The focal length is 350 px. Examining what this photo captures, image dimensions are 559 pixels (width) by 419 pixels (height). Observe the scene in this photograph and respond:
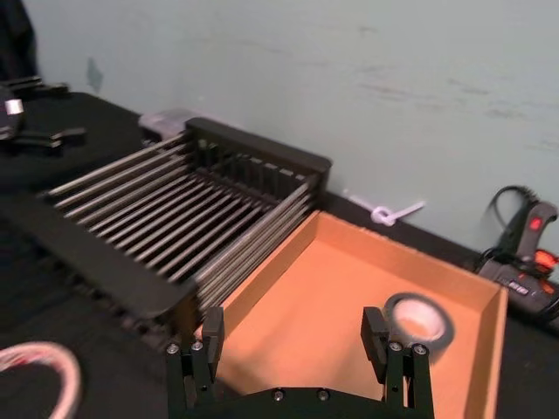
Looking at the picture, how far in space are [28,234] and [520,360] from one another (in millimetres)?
429

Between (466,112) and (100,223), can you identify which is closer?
(466,112)

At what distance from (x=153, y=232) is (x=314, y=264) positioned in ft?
0.62

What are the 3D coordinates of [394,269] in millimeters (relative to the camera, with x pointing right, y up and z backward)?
(123, -60, -374)

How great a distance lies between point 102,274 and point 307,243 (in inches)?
8.78

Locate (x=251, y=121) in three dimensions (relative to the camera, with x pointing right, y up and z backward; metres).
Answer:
(-0.048, 0.147, -0.544)

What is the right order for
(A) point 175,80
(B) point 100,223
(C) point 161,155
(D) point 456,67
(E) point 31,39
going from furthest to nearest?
(E) point 31,39
(A) point 175,80
(C) point 161,155
(B) point 100,223
(D) point 456,67

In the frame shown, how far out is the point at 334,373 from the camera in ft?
0.92

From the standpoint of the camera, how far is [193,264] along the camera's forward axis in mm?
356

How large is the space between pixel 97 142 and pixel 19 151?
0.931 ft

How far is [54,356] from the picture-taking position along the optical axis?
27.1cm

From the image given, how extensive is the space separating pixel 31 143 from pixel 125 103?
0.45 meters

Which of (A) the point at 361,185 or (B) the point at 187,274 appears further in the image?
(A) the point at 361,185

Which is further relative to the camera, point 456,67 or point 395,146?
point 395,146

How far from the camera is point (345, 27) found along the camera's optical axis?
0.39 meters

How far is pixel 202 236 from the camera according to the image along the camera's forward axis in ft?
1.33

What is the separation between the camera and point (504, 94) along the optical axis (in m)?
0.33

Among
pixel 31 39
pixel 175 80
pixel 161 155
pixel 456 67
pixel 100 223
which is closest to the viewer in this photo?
pixel 456 67

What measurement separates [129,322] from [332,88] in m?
0.35

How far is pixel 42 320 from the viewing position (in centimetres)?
30.6

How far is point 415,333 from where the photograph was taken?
1.035ft

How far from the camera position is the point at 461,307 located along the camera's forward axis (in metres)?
0.34

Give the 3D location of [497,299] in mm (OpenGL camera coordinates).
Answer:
(198, -78, -312)
